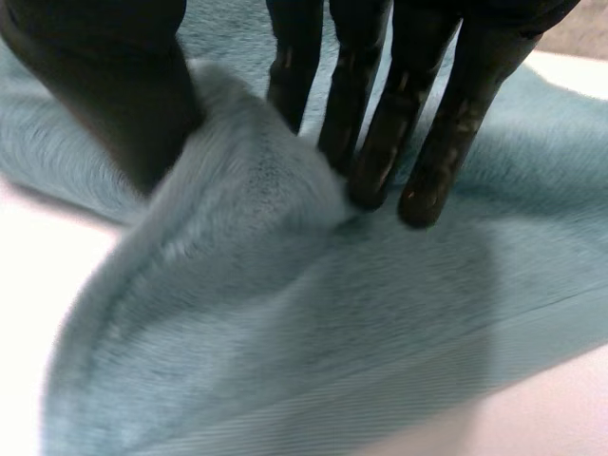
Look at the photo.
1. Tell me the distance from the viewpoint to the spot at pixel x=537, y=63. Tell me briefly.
Somewhere near 53.9 centimeters.
